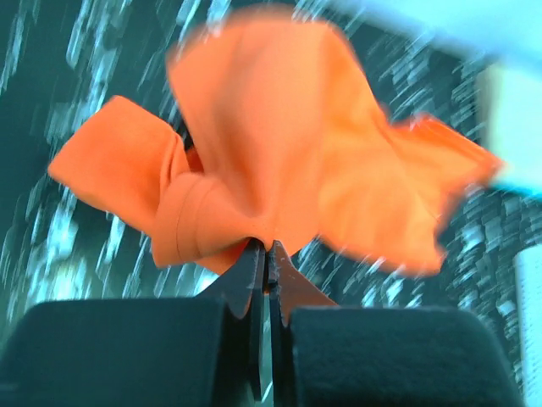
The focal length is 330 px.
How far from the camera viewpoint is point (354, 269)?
1.527 feet

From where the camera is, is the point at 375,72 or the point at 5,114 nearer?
the point at 5,114

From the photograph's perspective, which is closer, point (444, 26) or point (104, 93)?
point (104, 93)

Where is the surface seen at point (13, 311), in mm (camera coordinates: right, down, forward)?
(-26, 10, 33)

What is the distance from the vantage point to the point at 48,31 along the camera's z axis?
0.365 m

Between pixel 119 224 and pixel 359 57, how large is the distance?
42.7cm

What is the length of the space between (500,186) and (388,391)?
66.4 centimetres

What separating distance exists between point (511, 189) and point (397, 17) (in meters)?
0.367

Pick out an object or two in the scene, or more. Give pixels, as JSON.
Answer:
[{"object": "orange t-shirt", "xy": [271, 136]}]

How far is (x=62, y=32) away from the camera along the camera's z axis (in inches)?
14.55

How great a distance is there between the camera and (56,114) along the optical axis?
357 millimetres

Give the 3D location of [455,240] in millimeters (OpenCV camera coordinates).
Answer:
(301, 55, 539)

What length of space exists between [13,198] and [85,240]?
0.081 m

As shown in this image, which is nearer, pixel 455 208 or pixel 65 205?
pixel 65 205

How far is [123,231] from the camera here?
0.366 meters

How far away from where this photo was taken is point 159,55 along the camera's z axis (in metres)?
0.405

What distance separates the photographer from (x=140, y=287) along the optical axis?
1.199 feet

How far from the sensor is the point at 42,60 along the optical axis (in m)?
0.359
